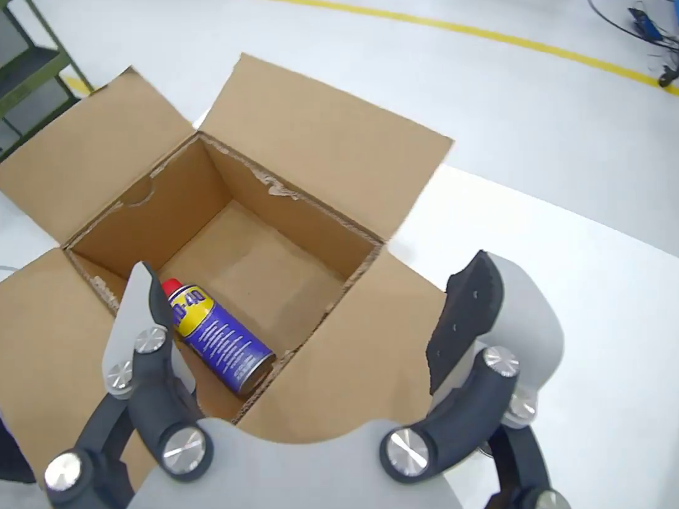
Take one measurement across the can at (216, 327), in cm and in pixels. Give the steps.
True span ~ 6.3 cm
Edges: (195, 351), (229, 313)
Apparent span = sqrt((229 - 195)**2 + (351 - 313)**2) = 51 px
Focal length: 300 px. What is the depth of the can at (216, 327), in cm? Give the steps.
Depth = focal length * true span / apparent span = 300 * 6.3 / 51 = 37.1 cm
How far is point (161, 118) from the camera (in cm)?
42.0
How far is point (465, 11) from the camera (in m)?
1.854
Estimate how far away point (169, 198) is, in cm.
44.1
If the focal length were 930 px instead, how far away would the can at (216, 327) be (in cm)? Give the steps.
Depth = focal length * true span / apparent span = 930 * 6.3 / 51 = 114.9 cm
